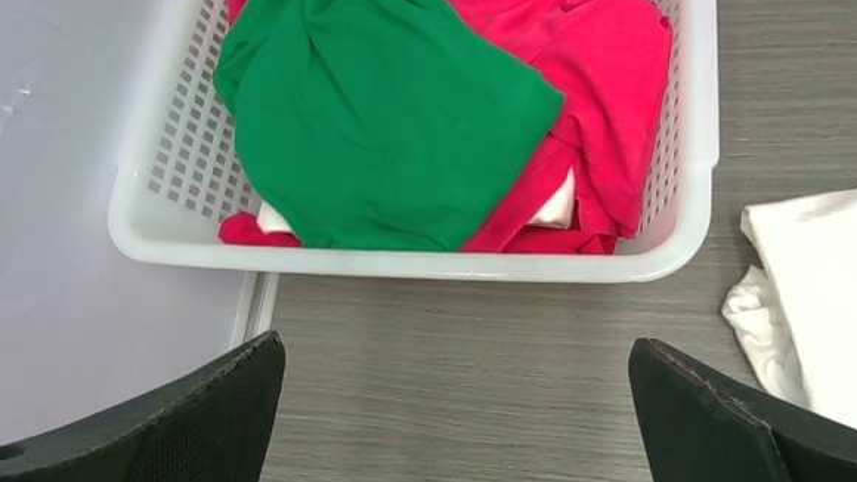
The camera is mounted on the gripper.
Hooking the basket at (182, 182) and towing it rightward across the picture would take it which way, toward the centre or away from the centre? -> Toward the centre
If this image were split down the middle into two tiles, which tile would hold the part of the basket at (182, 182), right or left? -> Left
